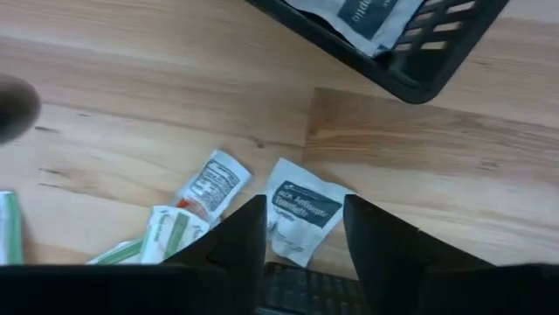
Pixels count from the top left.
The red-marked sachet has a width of 0.03 m.
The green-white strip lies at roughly 0.17 m from the camera.
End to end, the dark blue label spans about 0.03 m.
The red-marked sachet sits 0.16 m from the camera.
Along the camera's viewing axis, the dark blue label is 0.16 m out.
